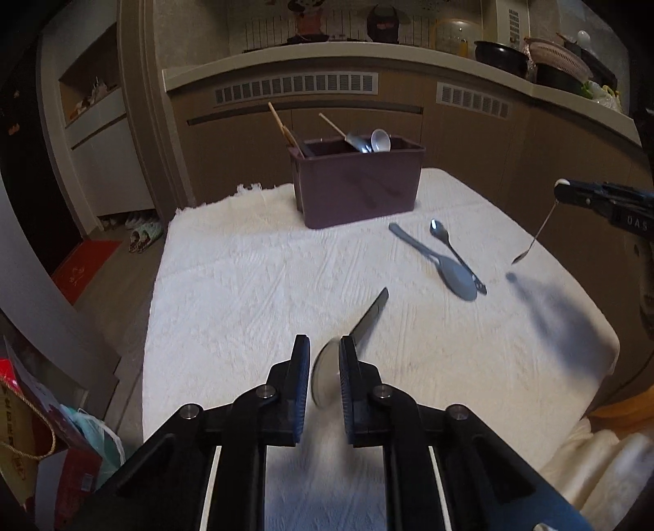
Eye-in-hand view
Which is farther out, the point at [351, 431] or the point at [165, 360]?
point at [165, 360]
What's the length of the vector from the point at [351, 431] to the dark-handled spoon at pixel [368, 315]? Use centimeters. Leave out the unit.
17.5
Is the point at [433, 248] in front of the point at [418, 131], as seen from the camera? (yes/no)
Yes
